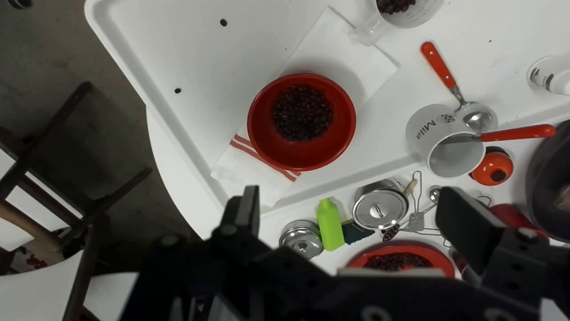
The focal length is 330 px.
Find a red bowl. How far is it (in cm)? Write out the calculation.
Location: (289, 156)
Opposite edges: (247, 122), (355, 122)
Size in the image = 355 − 247 = 108 px
True size ≈ 16.0 cm
Depth = focal length × true size ÷ size in the image = 330 × 16.0 ÷ 108 = 48.9 cm
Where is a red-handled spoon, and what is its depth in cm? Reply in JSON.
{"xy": [439, 64], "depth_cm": 48.4}
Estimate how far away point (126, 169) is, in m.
1.427
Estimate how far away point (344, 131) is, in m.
0.504
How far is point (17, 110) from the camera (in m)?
1.279
